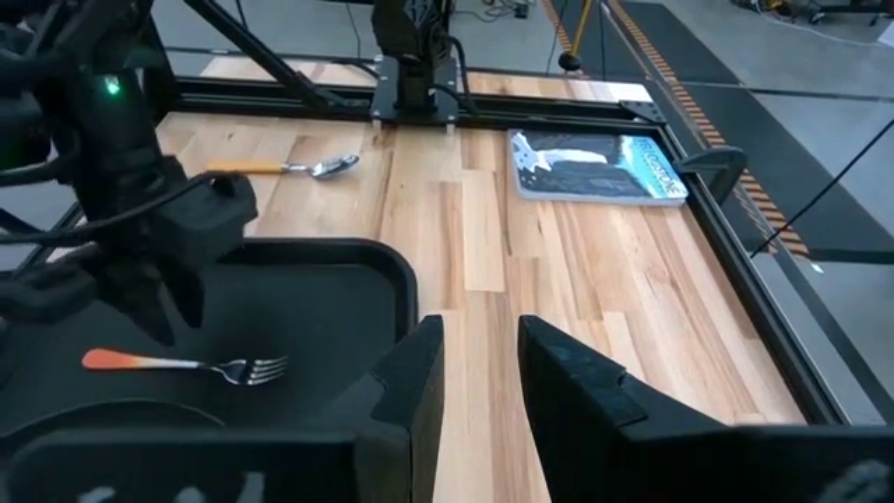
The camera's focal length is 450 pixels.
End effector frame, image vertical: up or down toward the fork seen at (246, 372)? down
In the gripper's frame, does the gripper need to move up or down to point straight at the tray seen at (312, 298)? down
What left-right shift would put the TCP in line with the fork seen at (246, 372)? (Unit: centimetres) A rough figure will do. left by 18
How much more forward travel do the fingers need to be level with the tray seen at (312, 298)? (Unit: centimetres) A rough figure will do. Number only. 30
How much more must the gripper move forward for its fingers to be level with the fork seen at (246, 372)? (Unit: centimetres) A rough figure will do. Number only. 22
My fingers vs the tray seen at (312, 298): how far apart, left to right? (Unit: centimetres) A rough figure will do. left by 14
